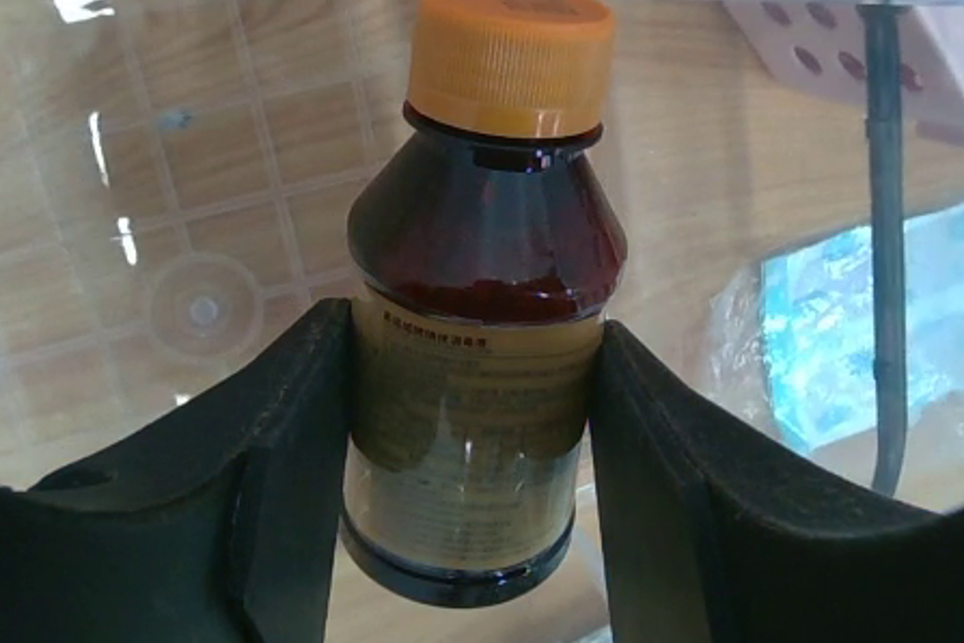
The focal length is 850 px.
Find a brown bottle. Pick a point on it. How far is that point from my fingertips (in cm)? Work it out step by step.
Where the fingertips would meet: pixel (472, 328), depth ~ 14.9 cm
Brown bottle: pixel (486, 236), depth ~ 11.8 cm
Forward = object depth - fingertip depth = 11.8 - 14.9 = -3.1 cm
Right of the fingertips ~ 0.2 cm
Down from the fingertips ~ -1.7 cm
Total distance = sqrt(forward**2 + right**2 + down**2) = sqrt((-3.1)**2 + 0.2**2 + (-1.7)**2) = 3.5 cm
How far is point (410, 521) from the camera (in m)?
0.134
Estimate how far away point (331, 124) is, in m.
0.187
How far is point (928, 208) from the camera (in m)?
0.244
